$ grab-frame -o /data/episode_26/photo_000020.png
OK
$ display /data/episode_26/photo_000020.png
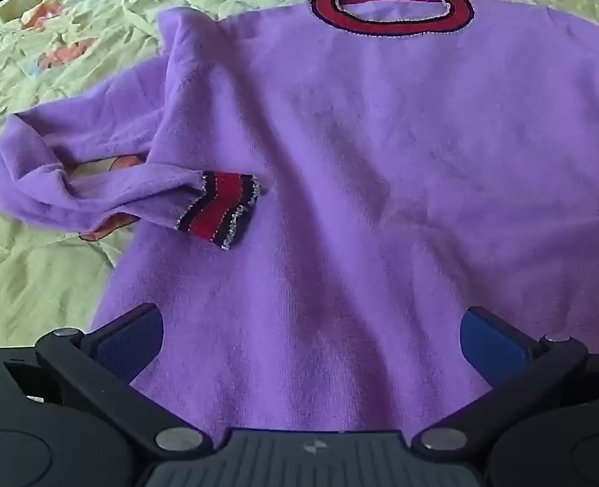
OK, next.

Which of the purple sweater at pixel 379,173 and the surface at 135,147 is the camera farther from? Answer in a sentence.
In terms of distance to the camera, between the purple sweater at pixel 379,173 and the surface at 135,147 the larger belongs to the surface at 135,147.
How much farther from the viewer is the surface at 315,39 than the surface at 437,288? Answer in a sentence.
The depth gap between the surface at 437,288 and the farther surface at 315,39 is 0.163 m.
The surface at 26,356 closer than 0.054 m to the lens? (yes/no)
no
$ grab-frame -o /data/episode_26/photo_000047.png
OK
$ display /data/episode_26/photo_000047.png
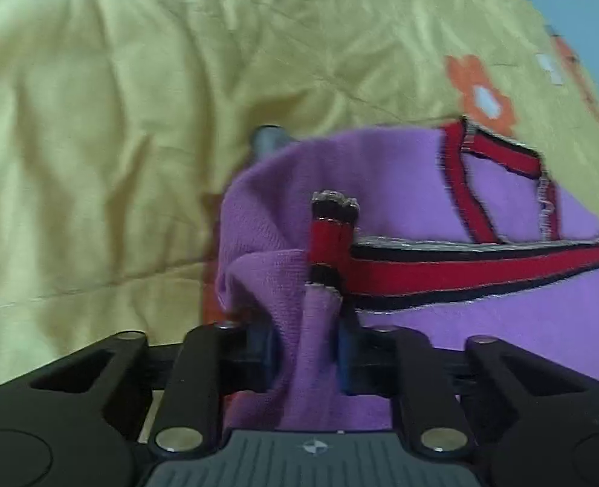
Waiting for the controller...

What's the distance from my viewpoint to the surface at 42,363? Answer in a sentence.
The estimated depth of the surface at 42,363 from the camera is 0.117 m.
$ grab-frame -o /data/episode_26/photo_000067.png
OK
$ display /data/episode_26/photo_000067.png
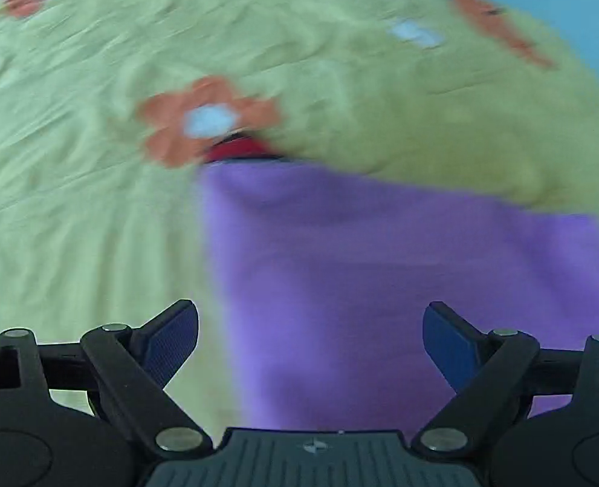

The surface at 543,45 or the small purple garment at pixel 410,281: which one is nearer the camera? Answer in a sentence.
When the surface at 543,45 and the small purple garment at pixel 410,281 are compared by distance to the camera, the closer is the small purple garment at pixel 410,281.
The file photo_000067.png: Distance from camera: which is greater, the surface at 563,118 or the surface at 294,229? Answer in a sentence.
Between the surface at 563,118 and the surface at 294,229, the more distant from the lens is the surface at 563,118.
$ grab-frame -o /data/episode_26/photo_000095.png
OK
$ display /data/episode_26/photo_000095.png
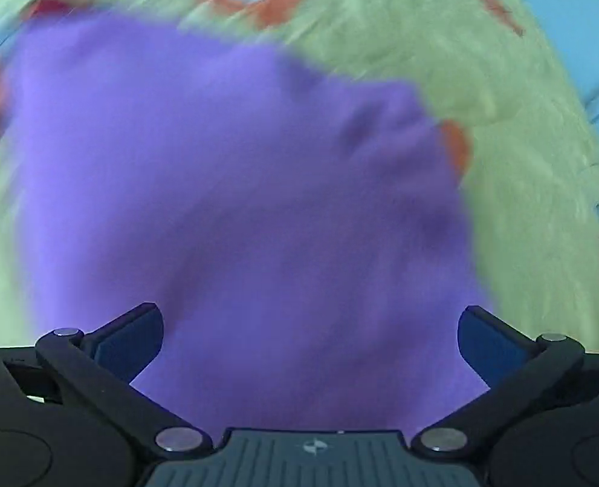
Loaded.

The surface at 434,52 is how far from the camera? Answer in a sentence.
The range from the camera to the surface at 434,52 is 0.383 m.
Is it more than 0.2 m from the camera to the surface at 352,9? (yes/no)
yes
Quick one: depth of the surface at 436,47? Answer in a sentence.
From where the picture was taken, the surface at 436,47 is about 0.389 m away.
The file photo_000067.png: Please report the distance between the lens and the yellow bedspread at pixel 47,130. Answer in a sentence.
The yellow bedspread at pixel 47,130 is at a depth of 0.262 m.
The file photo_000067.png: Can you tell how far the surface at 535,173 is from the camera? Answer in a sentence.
Looking through the camera, the surface at 535,173 is about 0.321 m away.
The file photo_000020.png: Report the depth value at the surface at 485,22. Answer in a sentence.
The range from the camera to the surface at 485,22 is 0.389 m.
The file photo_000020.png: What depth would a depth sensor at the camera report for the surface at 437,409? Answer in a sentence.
The surface at 437,409 lies at roughly 0.187 m from the camera.
